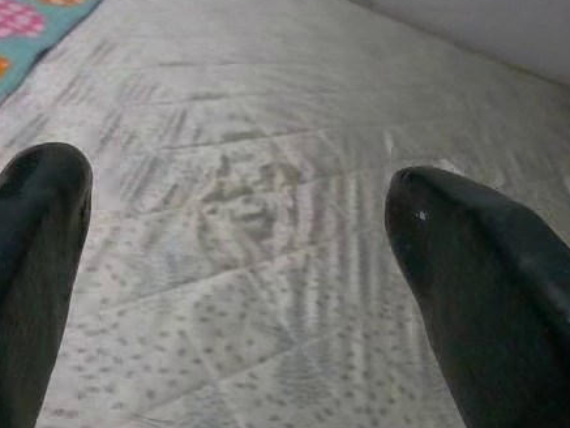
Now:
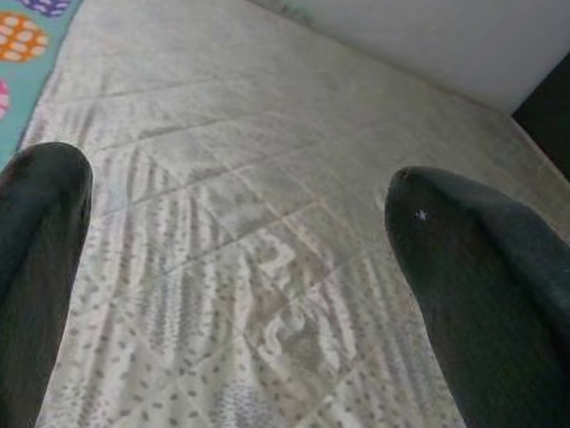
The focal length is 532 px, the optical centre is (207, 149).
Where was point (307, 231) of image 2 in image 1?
[296, 150]
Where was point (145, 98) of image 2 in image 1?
[170, 42]
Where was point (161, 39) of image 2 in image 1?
[200, 2]
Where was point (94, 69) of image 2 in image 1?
[127, 16]
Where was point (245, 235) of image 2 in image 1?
[229, 143]
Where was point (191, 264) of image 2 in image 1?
[166, 152]
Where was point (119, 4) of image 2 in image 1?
out of view
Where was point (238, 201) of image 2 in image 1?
[231, 119]
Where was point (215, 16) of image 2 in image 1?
out of view
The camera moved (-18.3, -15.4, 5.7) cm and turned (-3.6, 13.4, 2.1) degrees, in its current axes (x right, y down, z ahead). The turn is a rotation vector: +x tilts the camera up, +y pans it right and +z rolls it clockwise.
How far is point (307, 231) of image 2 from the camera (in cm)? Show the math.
In image 1: (296, 150)
Lens distortion: small
With the camera's turn undone = (296, 150) rotated by (3.6, -13.4, -2.1) degrees = (170, 116)
Parallax in x = 170 - 307 = -137 px
Pixels from centre = 170 - 207 = -37 px
Depth = (focal length × move right - pixels from centre × move ahead) / parallax = (532 × (-18.3) - (-37) × 5.7) / (-137) = (-9735.6 - (-210.9)) / (-137) = -9524.7 / (-137) = 69.5 cm
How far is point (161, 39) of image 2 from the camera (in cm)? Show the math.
In image 1: (200, 2)
Lens distortion: small
With the camera's turn undone = (200, 2) rotated by (3.6, -13.4, -2.1) degrees = (65, -38)
Parallax in x = 65 - 161 = -96 px
Pixels from centre = 65 - 207 = -142 px
Depth = (focal length × move right - pixels from centre × move ahead) / parallax = (532 × (-18.3) - (-142) × 5.7) / (-96) = (-9735.6 - (-809.4)) / (-96) = -8926.2 / (-96) = 93.0 cm
